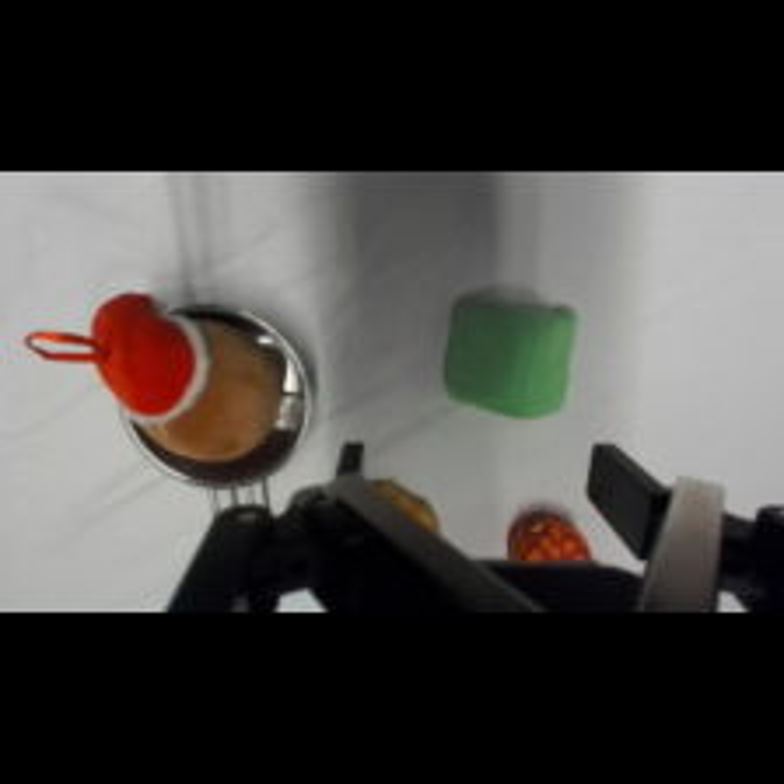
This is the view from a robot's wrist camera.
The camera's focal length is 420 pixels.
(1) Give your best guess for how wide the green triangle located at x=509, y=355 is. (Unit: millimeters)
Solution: About 93 mm
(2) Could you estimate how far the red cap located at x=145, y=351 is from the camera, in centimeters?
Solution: About 23.0 cm
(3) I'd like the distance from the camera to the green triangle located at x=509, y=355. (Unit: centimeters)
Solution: About 30.1 cm
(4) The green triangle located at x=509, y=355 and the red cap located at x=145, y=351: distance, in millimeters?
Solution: About 228 mm
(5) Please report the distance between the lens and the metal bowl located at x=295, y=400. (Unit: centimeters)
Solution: About 32.4 cm
